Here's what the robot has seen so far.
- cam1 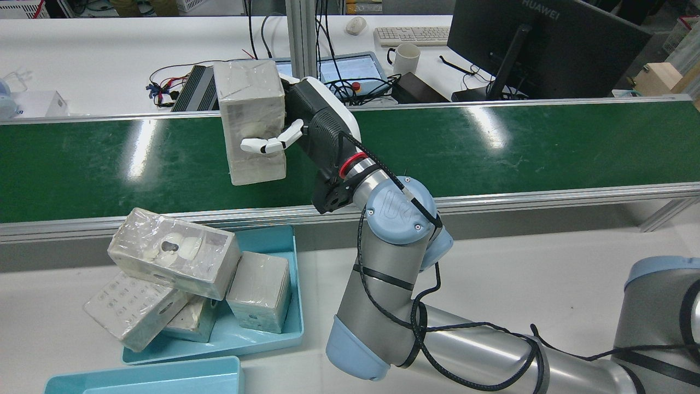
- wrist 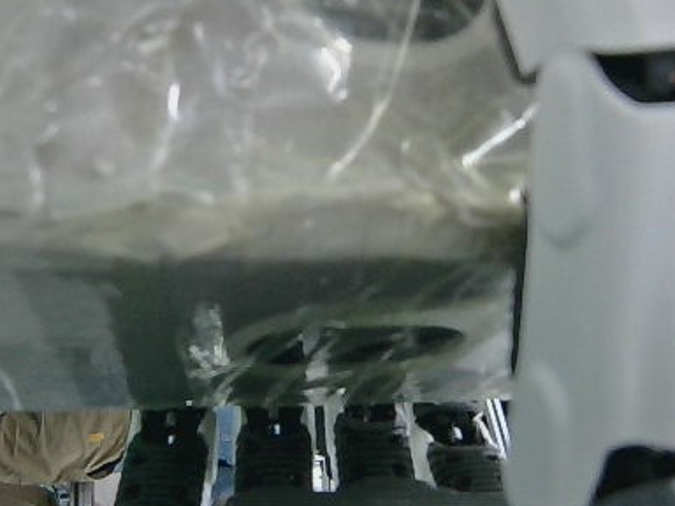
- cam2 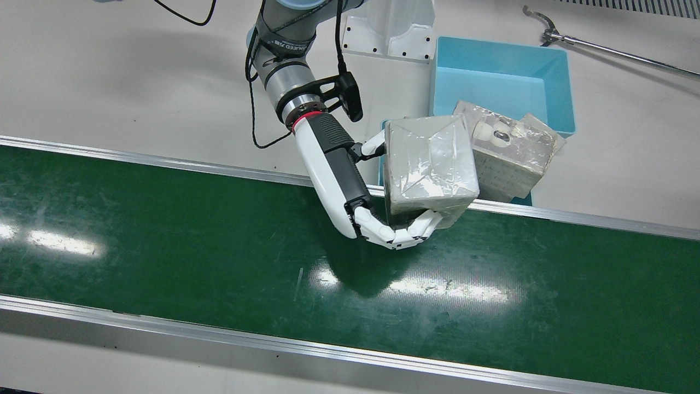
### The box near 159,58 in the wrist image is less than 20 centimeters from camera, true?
yes

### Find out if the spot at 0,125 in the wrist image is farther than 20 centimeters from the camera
no

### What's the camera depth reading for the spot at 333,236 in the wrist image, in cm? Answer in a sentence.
The depth is 13.9 centimeters.

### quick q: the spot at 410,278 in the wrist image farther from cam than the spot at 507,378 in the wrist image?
no

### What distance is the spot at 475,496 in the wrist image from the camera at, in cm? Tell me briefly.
Depth: 16.4 centimeters.

